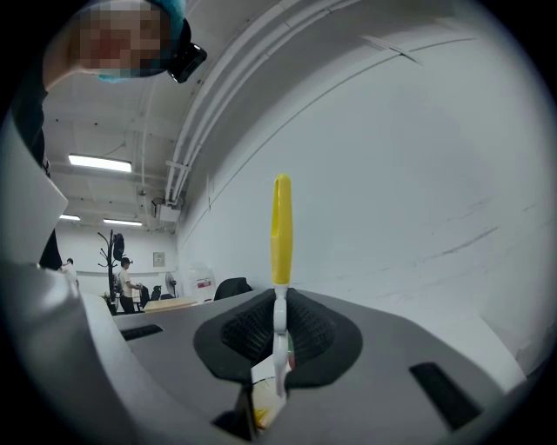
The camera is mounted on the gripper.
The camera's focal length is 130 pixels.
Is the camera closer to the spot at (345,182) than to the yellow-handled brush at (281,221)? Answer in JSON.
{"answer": false}

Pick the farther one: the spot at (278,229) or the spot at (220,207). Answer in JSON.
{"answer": "spot at (220,207)"}

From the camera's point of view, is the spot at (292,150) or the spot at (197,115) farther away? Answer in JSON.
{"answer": "spot at (197,115)"}

